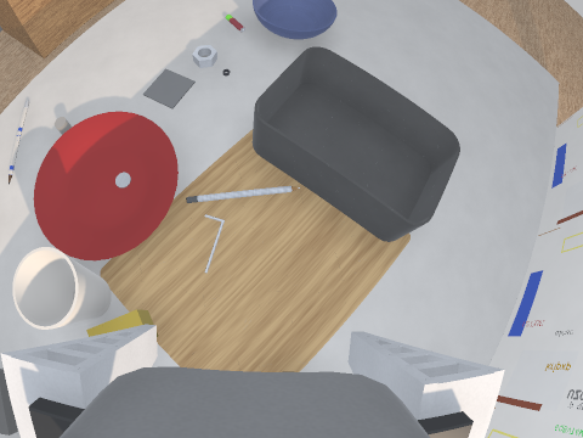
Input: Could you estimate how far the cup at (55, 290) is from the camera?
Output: Close to 29.9 cm.
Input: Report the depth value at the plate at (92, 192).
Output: The plate at (92, 192) sits about 37.4 cm away.
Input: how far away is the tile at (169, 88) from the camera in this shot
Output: Estimated at 43.3 cm.
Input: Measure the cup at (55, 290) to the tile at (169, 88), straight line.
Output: Approximately 31.2 cm.
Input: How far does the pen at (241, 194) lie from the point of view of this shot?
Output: I'd estimate 39.7 cm.
